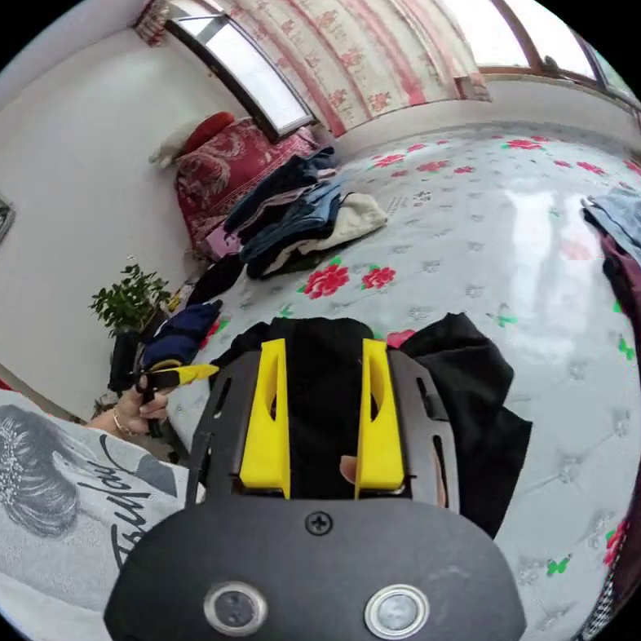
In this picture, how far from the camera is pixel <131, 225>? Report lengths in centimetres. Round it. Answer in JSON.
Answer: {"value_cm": 114}
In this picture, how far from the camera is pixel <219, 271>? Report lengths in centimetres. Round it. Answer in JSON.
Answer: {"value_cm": 110}
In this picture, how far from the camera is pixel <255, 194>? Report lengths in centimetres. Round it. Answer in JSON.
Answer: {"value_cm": 61}
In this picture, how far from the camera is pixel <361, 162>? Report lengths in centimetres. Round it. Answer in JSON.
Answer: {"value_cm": 135}
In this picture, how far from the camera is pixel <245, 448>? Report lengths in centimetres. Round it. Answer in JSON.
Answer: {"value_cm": 6}
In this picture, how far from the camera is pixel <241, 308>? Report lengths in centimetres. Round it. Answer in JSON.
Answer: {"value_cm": 81}
